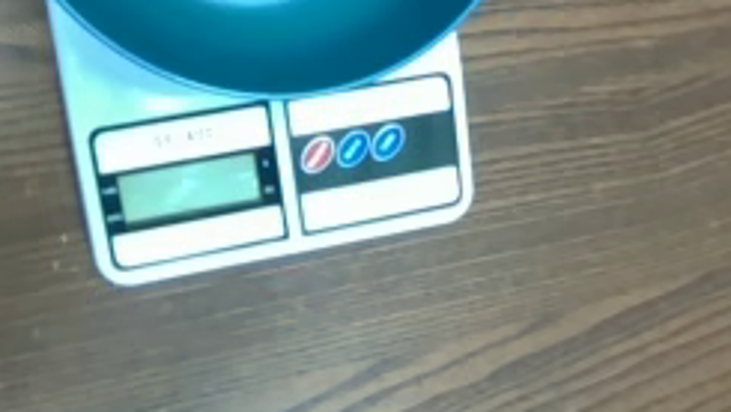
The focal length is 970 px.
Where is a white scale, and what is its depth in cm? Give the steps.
Pixel: (231, 180)
Opposite edges: (75, 148), (460, 83)
Size in pixels = √((460 − 75)² + (148 − 83)²) = 390 px
Real size ≈ 15.0 cm
Distance = focal length × real size ÷ size in pixels = 970 × 15.0 ÷ 390 = 37.3 cm
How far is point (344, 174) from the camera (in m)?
0.385
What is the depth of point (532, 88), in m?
0.420
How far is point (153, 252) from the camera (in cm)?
37.1
